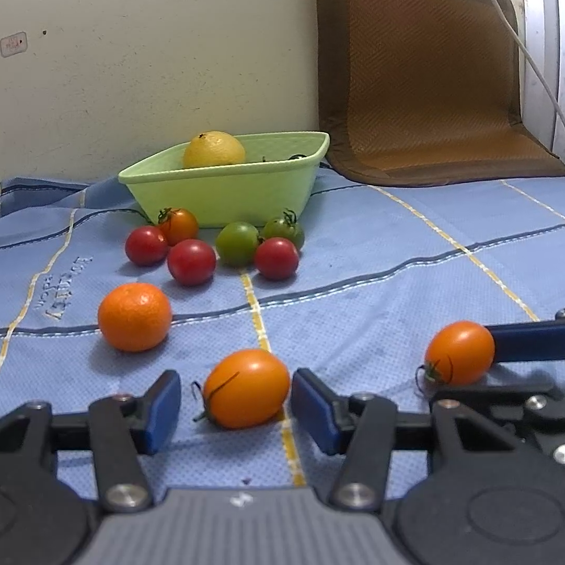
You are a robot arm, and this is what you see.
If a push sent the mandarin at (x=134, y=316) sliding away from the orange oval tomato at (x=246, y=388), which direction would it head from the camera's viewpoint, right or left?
left
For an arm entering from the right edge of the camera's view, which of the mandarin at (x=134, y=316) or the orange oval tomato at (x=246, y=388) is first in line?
the orange oval tomato
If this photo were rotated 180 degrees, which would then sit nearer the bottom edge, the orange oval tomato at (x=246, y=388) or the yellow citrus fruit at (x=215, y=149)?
the yellow citrus fruit
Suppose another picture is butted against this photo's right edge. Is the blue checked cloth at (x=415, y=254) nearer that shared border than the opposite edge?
yes
